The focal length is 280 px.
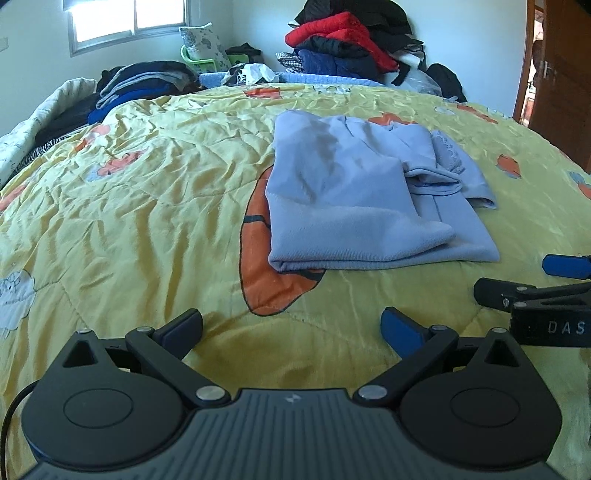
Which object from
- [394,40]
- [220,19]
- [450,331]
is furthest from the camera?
[220,19]

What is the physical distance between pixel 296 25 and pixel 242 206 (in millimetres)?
2050

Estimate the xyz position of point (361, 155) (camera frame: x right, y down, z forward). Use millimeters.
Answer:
(65, -85, 245)

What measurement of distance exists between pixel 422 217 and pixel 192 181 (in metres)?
0.215

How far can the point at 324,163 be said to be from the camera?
0.233m

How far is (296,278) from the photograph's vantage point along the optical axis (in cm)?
17.0

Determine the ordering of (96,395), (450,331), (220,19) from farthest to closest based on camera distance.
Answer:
(220,19)
(450,331)
(96,395)

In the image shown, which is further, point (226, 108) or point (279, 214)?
point (226, 108)

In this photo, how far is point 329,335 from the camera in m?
0.142

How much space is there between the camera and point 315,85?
65.9 centimetres

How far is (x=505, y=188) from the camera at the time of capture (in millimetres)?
269

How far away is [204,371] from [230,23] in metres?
3.124

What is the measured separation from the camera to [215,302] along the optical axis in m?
0.156

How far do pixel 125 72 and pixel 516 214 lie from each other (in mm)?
885

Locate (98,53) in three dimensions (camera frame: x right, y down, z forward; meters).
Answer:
(-1.395, -1.384, 1.240)

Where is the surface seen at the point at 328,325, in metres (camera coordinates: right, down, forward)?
(0.020, 0.044, 0.147)

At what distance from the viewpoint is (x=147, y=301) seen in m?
0.153

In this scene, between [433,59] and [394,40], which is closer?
[394,40]

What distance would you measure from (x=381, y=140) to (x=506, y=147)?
0.349 metres

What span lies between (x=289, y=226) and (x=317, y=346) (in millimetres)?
78

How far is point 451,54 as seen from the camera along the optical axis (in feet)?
4.753

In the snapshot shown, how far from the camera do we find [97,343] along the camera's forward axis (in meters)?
0.073
